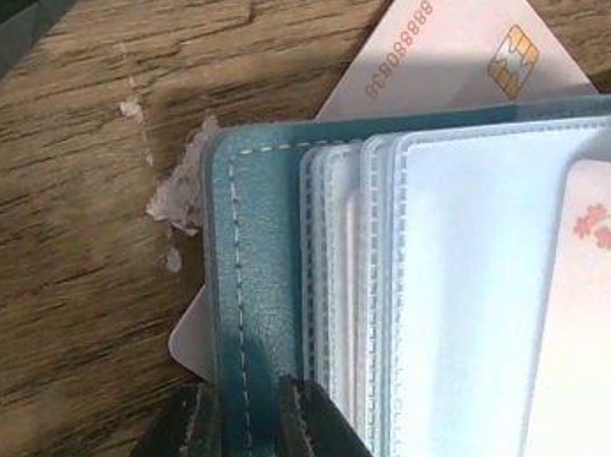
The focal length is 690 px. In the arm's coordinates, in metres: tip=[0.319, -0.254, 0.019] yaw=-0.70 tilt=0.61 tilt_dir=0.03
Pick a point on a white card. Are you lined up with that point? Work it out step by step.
White card: pixel (460, 41)
Going straight down, the gripper lands at: (248, 423)
Gap right in the image ≈ 0.045 m
Gap up in the image ≈ 0.055 m
Image right, in the arm's axes = (cos(yaw), sin(yaw)) = (cos(-0.70), sin(-0.70)) = (0.765, -0.644)
Image up, in the arm's axes = (-sin(yaw), cos(yaw)) = (0.644, 0.765)
Move = gap right * image right + gap up * image up = 0.045 * (0.765, -0.644) + 0.055 * (0.644, 0.765) = (0.070, 0.013) m
Target = tip + move = (0.319, -0.254) + (0.070, 0.013) = (0.389, -0.241) m
Length of the move = sqrt(0.070^2 + 0.013^2) = 0.071 m
Lined up (within 0.02 m)? 0.071 >= 0.02, so no
